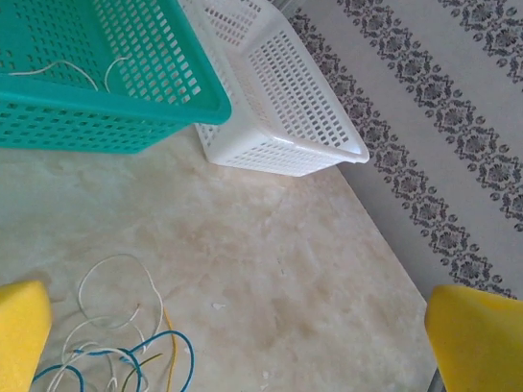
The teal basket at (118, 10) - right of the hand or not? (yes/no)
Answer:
No
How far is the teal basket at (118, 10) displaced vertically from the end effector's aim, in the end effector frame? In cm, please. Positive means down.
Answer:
-4.2
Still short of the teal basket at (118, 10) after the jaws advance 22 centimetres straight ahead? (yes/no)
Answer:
Yes
